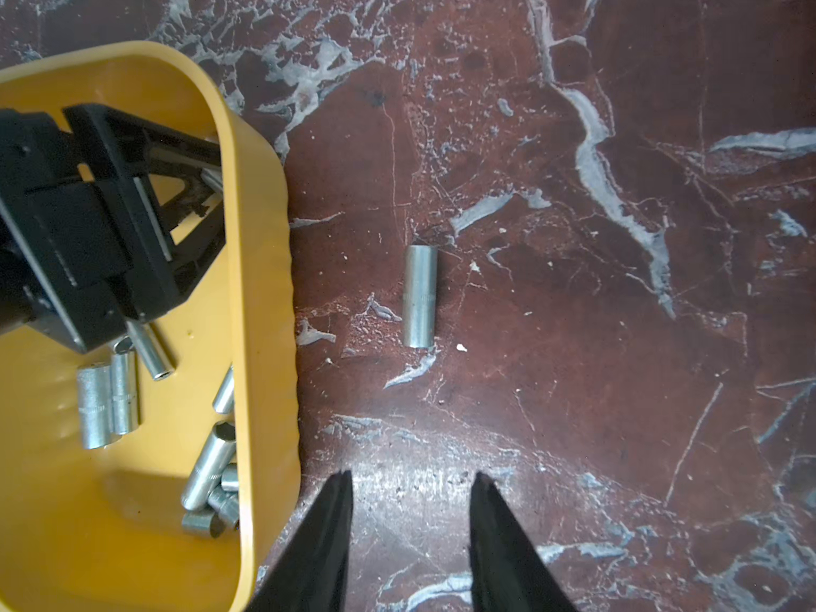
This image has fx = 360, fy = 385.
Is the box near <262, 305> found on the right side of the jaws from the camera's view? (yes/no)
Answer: No
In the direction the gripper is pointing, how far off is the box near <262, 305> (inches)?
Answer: 3.0 in
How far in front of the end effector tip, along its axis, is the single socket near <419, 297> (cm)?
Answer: 9.6 cm
